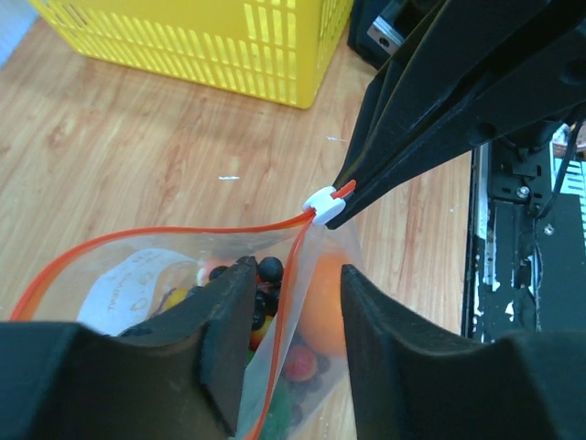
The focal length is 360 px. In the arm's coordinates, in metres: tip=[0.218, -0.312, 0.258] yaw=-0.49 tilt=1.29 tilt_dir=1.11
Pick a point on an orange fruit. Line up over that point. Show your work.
Orange fruit: pixel (320, 327)
Going straight down, the gripper lands at: (296, 267)
Gap right in the picture: about 0.008 m
Gap up in the picture: about -0.008 m
Picture right, in the arm's axes = (cos(yaw), sin(yaw)) = (cos(-0.49), sin(-0.49)) = (0.882, -0.471)
Picture up, in the arm's axes = (-sin(yaw), cos(yaw)) = (0.471, 0.882)
Move = gap right * picture right + gap up * picture up = 0.008 * (0.882, -0.471) + (-0.008) * (0.471, 0.882) = (0.003, -0.011) m
New position = tip + move = (0.218, -0.312) + (0.003, -0.011) = (0.221, -0.323) m
Length of the move = sqrt(0.003^2 + (-0.011)^2) = 0.011 m
Lined up before moving (within 0.02 m)? 0.011 < 0.02, so yes
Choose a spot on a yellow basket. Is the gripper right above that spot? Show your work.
Yellow basket: pixel (267, 49)
Going straight down, the gripper lands at: (296, 267)
Gap right in the picture: about -0.051 m
Gap up in the picture: about 0.285 m
Picture right, in the arm's axes = (cos(yaw), sin(yaw)) = (cos(-0.49), sin(-0.49)) = (0.882, -0.471)
Picture up, in the arm's axes = (-sin(yaw), cos(yaw)) = (0.471, 0.882)
Move = gap right * picture right + gap up * picture up = -0.051 * (0.882, -0.471) + 0.285 * (0.471, 0.882) = (0.089, 0.275) m
New position = tip + move = (0.218, -0.312) + (0.089, 0.275) = (0.307, -0.037) m
Length of the move = sqrt(0.089^2 + 0.275^2) = 0.289 m
Lined up (within 0.02 m)? 0.289 >= 0.02, so no
